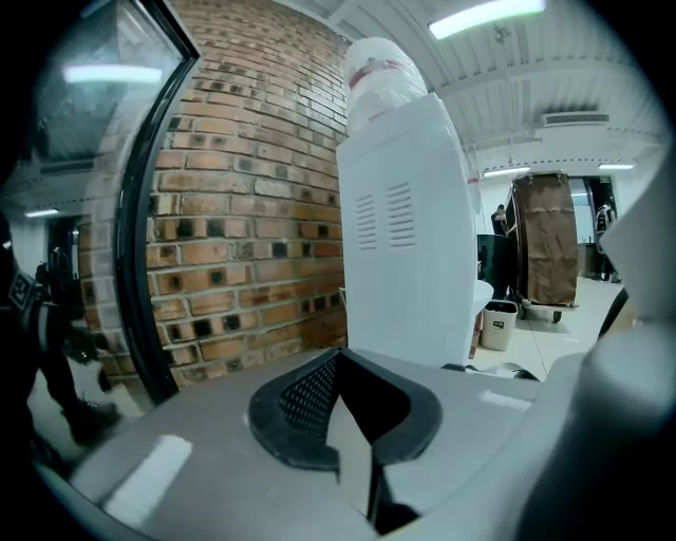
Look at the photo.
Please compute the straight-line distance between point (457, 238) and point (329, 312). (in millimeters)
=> ~454 mm
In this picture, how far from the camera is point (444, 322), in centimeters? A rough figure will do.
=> Depth: 23 cm.
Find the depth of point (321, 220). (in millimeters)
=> 527 mm or so.
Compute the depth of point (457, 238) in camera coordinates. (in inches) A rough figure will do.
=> It's about 8 in away.
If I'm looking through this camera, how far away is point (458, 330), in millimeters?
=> The depth is 212 mm.
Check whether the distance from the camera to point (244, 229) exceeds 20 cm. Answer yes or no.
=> yes
